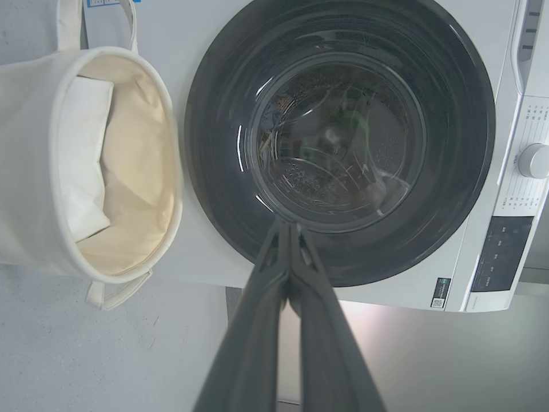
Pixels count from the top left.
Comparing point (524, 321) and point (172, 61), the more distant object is point (524, 321).
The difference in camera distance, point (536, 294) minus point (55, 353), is fifty-five centimetres.
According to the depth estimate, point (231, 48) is forty centimetres from the camera.
